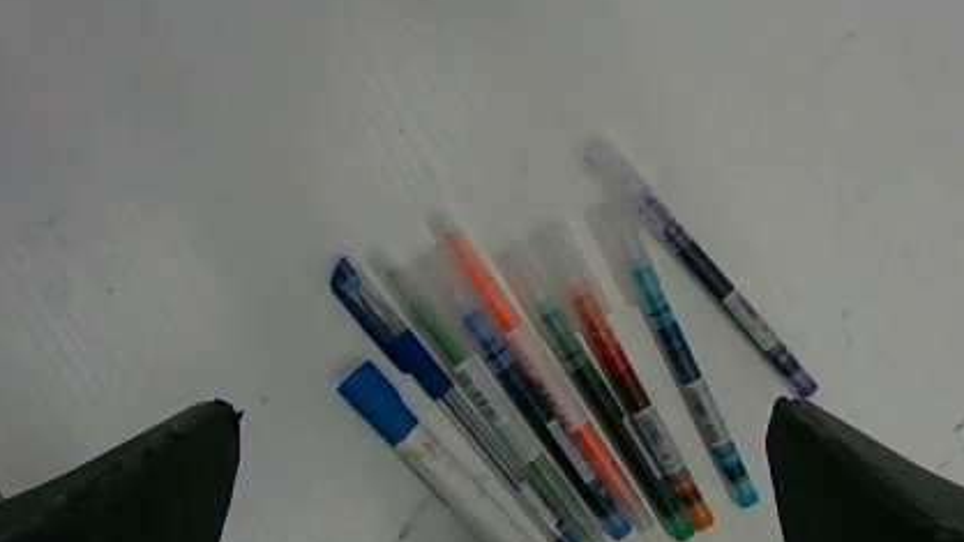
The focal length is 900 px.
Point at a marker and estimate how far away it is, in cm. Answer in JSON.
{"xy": [600, 155], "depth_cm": 37.4}
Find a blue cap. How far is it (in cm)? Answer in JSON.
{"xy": [365, 386], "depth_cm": 34.2}
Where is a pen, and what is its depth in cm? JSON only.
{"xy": [621, 241], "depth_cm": 37.4}
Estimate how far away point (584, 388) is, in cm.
36.7
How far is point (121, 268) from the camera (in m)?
0.33
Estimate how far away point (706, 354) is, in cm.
38.3
